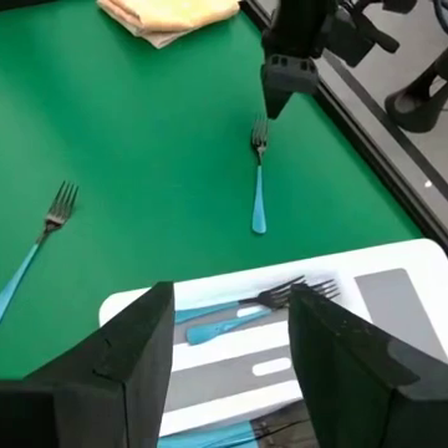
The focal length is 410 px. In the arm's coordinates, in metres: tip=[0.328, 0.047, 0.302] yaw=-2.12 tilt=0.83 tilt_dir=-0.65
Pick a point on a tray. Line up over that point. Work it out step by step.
Tray: at (391, 300)
Going straight down, the gripper lands at: (165, 389)
Error right in the image ≈ 0.260 m
Error up in the image ≈ 0.102 m
Image right, in the arm's axes = (cos(yaw), sin(yaw)) = (cos(-2.12), sin(-2.12)) = (-0.522, -0.853)
Image up, in the arm's axes = (-sin(yaw), cos(yaw)) = (0.853, -0.522)
Move = error right × image right + error up × image up = 0.260 × (-0.522, -0.853) + 0.102 × (0.853, -0.522) = (-0.049, -0.275) m
Goal = tip + move = (0.328, 0.047) + (-0.049, -0.275) = (0.279, -0.228) m
Length of the move = √((-0.049)² + (-0.275)²) = 0.279 m
Lined up before moving (within 0.02 m)? 0.279 ≥ 0.02, so no
